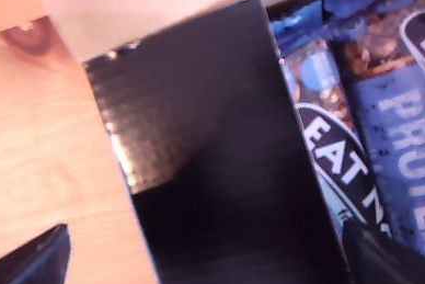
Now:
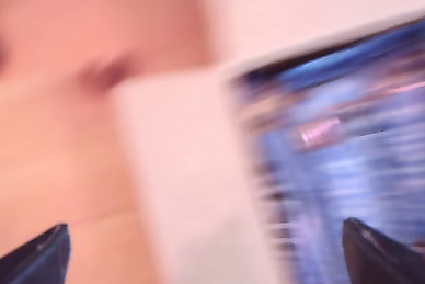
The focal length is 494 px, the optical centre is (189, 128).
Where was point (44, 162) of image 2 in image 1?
[2, 108]
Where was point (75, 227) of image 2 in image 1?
[41, 191]
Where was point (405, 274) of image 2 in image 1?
on the gripper
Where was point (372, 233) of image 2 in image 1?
on the gripper
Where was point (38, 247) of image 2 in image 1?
on the gripper
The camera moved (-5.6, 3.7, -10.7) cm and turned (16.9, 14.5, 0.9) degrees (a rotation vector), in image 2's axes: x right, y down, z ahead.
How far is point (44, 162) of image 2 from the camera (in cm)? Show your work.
Same point in image 1: (2, 108)
Lens distortion: small
Corrected for the turn = (2, 108) rotated by (-16.9, -14.5, -0.9) degrees = (-170, 270)
Parallax in x = -170 - 44 = -214 px
Pixels from centre = -170 - 189 = -359 px
Depth = (focal length · move right - pixels from centre · move ahead) / parallax = (494 · (-5.6) - (-359) · (-10.7)) / (-214) = (-2766.4 - 3841.3) / (-214) = -6607.7 / (-214) = 30.9 cm
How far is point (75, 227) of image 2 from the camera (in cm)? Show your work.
Same point in image 1: (41, 191)
Lens distortion: small
Corrected for the turn = (41, 191) rotated by (-16.9, -14.5, -0.9) degrees = (-131, 374)
Parallax in x = -131 - 75 = -206 px
Pixels from centre = -131 - 189 = -320 px
Depth = (focal length · move right - pixels from centre · move ahead) / parallax = (494 · (-5.6) - (-320) · (-10.7)) / (-206) = (-2766.4 - 3424) / (-206) = -6190.4 / (-206) = 30.1 cm
